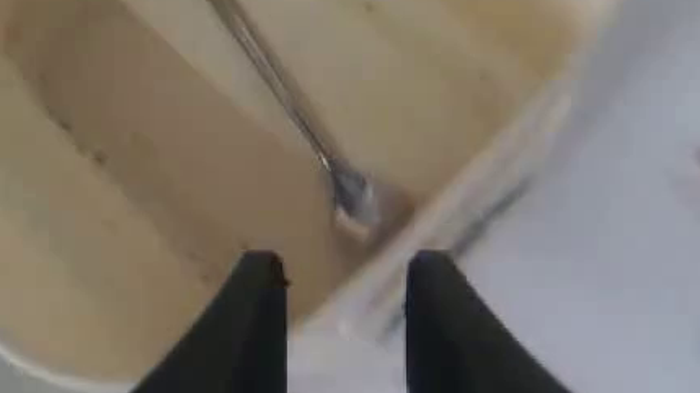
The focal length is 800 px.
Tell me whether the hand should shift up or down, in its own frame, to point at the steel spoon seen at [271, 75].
down
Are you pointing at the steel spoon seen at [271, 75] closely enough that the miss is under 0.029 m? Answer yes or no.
no
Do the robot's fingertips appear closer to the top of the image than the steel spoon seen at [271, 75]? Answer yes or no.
no
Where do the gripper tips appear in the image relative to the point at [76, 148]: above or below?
below
